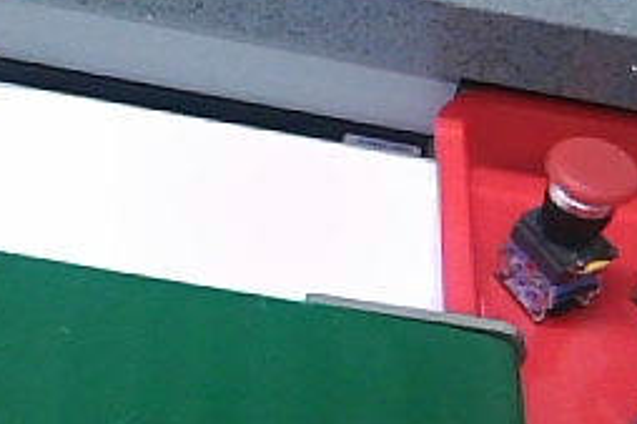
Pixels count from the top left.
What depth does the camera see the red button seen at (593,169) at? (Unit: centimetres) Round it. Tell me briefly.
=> Around 49 cm.
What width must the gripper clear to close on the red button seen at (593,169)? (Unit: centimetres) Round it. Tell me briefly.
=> About 4 cm, judging by the image.
